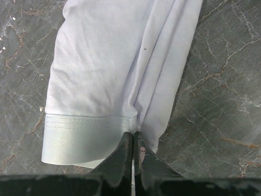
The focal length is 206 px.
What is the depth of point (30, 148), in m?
0.207
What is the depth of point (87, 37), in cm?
12.9
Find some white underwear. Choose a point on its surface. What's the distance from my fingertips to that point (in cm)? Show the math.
Where the fingertips would meet: at (133, 137), depth ≈ 14.9 cm
White underwear: at (103, 68), depth ≈ 12.9 cm
Forward = object depth − fingertip depth = 12.9 − 14.9 = -2.0 cm
Right of the fingertips ≈ -1.9 cm
Down from the fingertips ≈ -4.6 cm
Straight-line distance = √(forward² + right² + down²) = √((-2.0)² + (-1.9)² + (-4.6)²) = 5.4 cm
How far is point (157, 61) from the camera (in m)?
0.133
